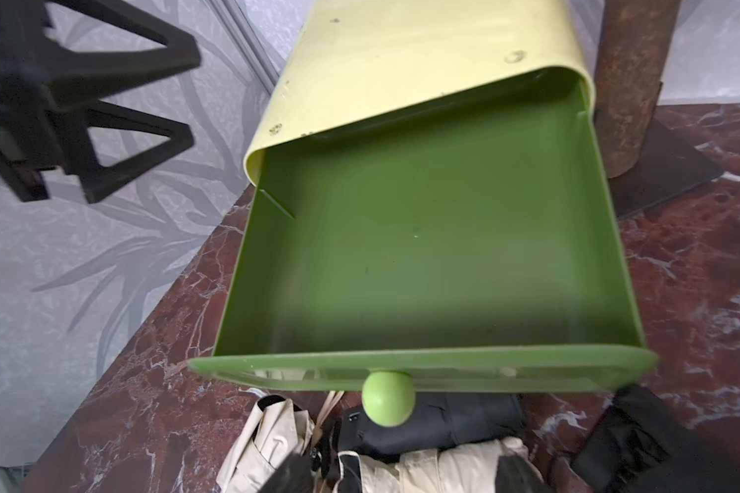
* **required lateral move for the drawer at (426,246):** right
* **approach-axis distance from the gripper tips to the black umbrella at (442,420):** 12.1 cm
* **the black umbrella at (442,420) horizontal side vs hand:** right
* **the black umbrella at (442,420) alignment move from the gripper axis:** 2.9 cm to the right, 11.8 cm down
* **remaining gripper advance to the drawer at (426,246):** 13.4 cm
